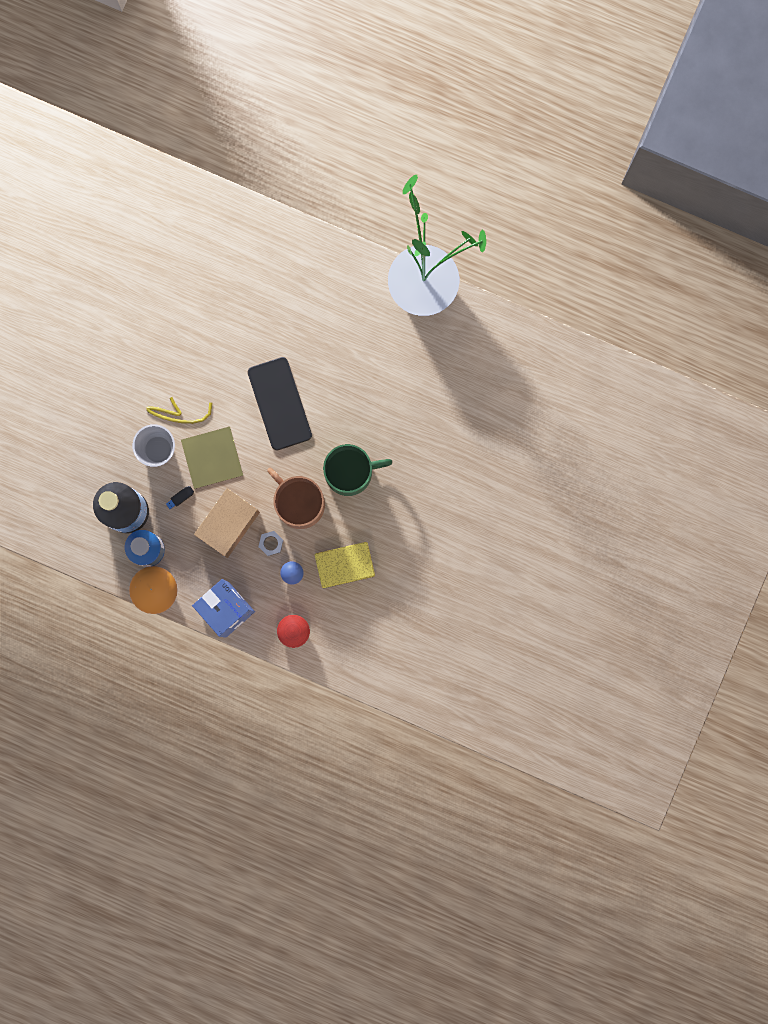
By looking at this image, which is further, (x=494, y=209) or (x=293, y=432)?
(x=494, y=209)

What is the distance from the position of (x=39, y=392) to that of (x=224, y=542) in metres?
0.430

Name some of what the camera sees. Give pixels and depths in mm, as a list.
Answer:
- tile [212, 457]: 4334 mm
- sponge [344, 565]: 4294 mm

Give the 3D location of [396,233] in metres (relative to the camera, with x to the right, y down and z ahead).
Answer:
(0.027, -0.592, 5.314)

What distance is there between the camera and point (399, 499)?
170.58 inches

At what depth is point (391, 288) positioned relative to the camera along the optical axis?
167.10 inches

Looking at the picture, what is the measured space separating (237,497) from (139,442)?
0.198 metres

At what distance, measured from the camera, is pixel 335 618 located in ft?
14.176

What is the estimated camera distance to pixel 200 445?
433.5 centimetres

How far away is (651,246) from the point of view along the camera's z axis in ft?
17.430

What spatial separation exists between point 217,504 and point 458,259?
126.4 cm

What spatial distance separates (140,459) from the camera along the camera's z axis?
167.39 inches

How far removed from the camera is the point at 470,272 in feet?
17.419

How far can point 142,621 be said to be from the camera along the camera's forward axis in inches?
207.33

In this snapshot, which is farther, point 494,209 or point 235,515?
point 494,209

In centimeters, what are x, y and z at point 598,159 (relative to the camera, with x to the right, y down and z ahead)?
(45.7, -75.0, 532.4)

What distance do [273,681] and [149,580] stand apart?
1.049 m
